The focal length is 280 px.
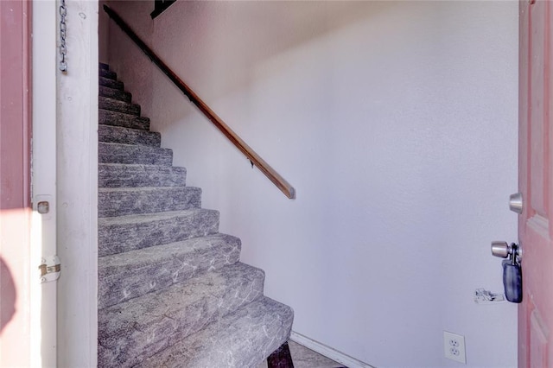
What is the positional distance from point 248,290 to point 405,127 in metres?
1.30

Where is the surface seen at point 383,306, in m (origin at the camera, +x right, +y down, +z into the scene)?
(0.52, 0.60, 1.38)

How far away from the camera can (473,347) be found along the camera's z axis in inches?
45.4

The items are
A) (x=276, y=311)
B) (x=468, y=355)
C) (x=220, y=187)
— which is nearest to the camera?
(x=468, y=355)

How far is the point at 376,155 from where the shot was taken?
4.58ft

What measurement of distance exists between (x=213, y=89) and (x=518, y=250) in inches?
82.5

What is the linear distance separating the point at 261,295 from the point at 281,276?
217mm

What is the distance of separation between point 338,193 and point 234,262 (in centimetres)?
94

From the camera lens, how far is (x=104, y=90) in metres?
2.96

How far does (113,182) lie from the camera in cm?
208

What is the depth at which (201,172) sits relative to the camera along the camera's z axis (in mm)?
2355

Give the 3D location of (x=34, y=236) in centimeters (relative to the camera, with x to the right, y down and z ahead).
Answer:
(-38, 8, 45)

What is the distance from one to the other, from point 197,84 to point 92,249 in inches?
83.0

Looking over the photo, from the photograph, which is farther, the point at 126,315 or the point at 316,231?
the point at 316,231

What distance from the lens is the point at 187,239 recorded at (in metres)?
2.01

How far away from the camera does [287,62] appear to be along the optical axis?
5.67 ft

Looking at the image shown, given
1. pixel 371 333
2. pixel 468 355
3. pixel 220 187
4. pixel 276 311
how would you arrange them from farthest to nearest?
pixel 220 187 → pixel 276 311 → pixel 371 333 → pixel 468 355

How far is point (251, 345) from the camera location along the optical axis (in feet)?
4.82

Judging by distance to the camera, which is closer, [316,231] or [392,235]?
[392,235]

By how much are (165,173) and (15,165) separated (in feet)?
6.74

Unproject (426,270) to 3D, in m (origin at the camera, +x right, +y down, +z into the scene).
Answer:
(0.67, 0.39, 1.26)

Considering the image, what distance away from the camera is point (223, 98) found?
2148 mm

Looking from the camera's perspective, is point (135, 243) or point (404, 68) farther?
point (135, 243)
